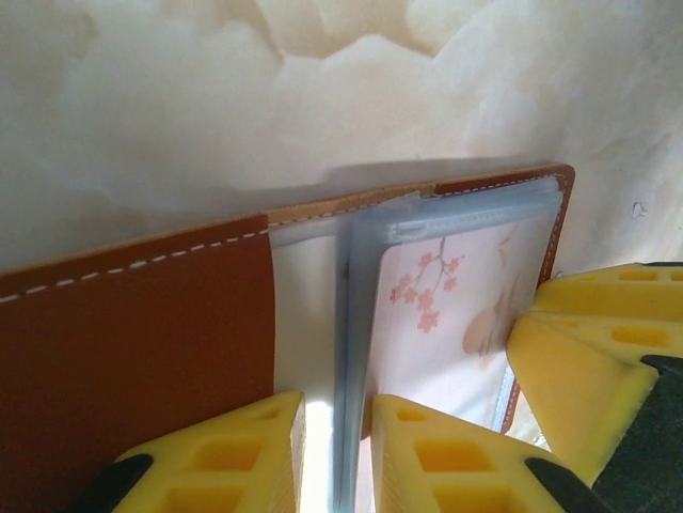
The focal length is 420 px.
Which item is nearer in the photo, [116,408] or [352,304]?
[116,408]

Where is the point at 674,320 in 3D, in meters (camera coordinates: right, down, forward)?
(0.094, 0.017, 0.114)

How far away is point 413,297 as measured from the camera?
10.0 centimetres

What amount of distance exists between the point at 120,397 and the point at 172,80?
0.049 meters

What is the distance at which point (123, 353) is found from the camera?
0.065 meters

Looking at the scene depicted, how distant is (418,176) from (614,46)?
0.078 metres

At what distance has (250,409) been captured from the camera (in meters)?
0.080

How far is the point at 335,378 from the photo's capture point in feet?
0.333

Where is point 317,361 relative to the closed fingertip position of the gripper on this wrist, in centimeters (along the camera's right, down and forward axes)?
(-0.5, -1.1, 0.2)

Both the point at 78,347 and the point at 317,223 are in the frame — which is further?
the point at 317,223

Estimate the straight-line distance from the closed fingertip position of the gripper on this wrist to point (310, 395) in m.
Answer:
0.009

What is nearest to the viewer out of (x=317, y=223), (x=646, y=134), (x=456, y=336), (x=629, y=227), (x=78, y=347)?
(x=78, y=347)

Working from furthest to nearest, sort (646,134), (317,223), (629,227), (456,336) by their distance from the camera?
(629,227)
(646,134)
(456,336)
(317,223)

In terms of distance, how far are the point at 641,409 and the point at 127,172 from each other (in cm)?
9.9

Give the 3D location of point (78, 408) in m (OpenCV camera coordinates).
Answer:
(-0.039, 0.022, 0.063)

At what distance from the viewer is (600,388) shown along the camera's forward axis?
0.086 meters

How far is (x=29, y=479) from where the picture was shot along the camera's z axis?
62 mm

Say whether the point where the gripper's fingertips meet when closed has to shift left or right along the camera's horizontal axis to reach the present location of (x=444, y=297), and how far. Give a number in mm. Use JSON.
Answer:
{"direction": "right", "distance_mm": 27}

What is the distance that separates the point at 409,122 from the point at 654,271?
0.098m

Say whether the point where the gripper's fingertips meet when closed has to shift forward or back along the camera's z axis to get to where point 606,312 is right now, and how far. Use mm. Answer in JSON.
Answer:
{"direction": "forward", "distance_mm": 31}

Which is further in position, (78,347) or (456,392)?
(456,392)

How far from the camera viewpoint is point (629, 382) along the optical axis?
79 millimetres

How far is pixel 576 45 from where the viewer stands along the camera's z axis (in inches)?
4.31

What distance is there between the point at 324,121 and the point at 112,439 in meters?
0.065

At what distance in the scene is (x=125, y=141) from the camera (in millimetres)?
60

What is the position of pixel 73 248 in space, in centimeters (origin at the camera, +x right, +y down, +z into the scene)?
(-3.8, -0.2, 6.1)

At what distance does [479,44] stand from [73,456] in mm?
109
